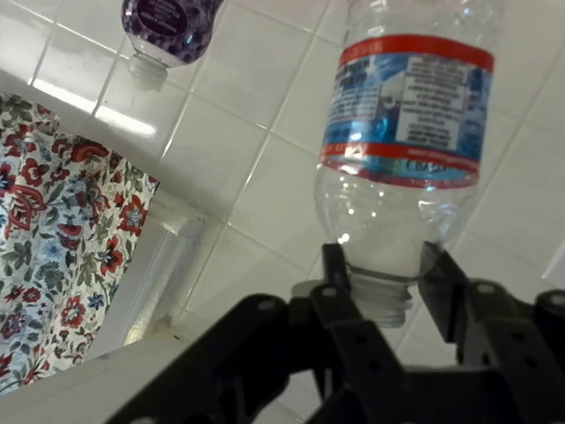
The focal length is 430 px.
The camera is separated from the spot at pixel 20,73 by 23.2 inches.
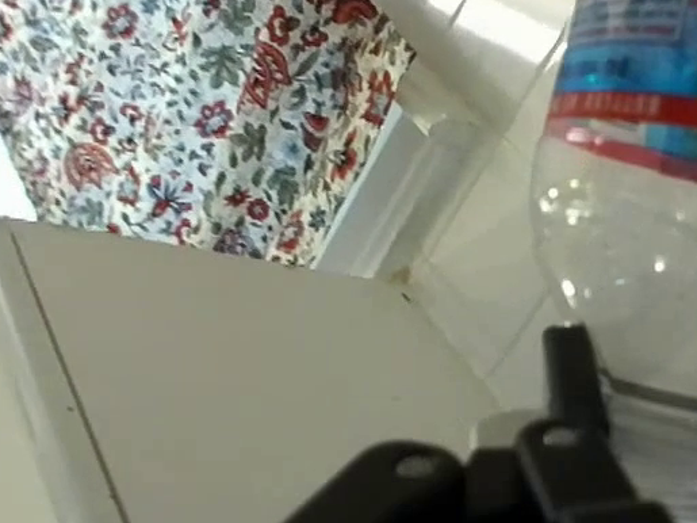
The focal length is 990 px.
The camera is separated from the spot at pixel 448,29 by 29.6 inches.
